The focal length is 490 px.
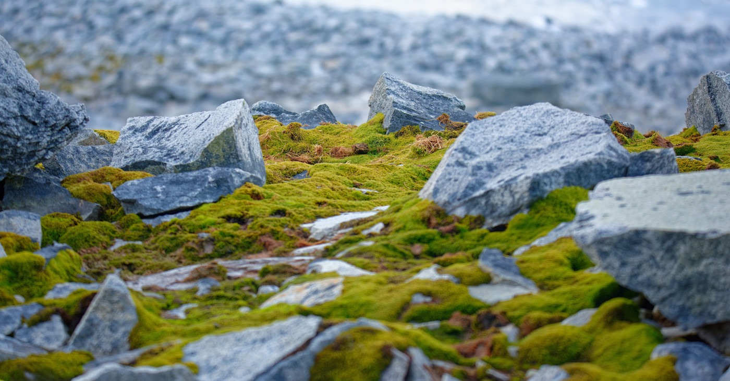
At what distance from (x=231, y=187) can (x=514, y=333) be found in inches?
375

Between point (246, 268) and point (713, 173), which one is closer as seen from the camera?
point (713, 173)

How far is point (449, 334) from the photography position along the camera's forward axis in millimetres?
5895

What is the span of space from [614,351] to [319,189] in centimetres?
1095

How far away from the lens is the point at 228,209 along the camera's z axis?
39.6ft

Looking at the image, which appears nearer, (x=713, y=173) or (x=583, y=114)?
(x=713, y=173)

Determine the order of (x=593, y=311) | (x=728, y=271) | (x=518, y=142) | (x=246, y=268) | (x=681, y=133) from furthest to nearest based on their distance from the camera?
(x=681, y=133) > (x=518, y=142) > (x=246, y=268) > (x=593, y=311) > (x=728, y=271)

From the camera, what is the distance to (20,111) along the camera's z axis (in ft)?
35.5

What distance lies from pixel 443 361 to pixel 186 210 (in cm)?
901

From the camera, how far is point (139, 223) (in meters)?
11.4

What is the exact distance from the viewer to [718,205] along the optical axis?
5320mm

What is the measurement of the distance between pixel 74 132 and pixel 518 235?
10.7 meters

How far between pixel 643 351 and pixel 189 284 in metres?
6.64

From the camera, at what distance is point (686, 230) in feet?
16.2

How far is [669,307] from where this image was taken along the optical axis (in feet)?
16.9

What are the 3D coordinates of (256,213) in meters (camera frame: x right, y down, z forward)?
(-2.62, 0.57, 11.95)

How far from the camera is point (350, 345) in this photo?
484cm

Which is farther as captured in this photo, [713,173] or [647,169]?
[647,169]

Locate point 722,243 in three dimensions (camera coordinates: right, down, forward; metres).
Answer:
(3.44, 0.51, 4.75)

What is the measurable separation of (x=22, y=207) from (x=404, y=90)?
19245 mm

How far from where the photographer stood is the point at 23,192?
12.1 metres

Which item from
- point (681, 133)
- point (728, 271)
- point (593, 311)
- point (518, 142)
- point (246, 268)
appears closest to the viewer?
point (728, 271)

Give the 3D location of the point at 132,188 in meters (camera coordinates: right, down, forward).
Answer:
(-5.86, -0.05, 12.43)
